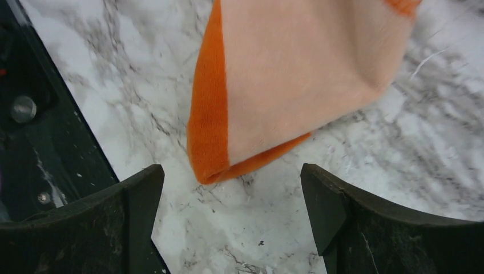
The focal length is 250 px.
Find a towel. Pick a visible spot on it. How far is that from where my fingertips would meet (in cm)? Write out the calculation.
Where the fingertips would meet: pixel (232, 169), depth ~ 14.9 cm
Towel: pixel (298, 63), depth ~ 22.0 cm
Forward = object depth - fingertip depth = 22.0 - 14.9 = 7.1 cm
Right of the fingertips ~ 5.5 cm
Down from the fingertips ~ -8.6 cm
Straight-line distance = sqrt(forward**2 + right**2 + down**2) = sqrt(7.1**2 + 5.5**2 + (-8.6)**2) = 12.4 cm
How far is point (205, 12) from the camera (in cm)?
25.7
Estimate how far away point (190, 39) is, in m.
0.257
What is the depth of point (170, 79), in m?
0.256
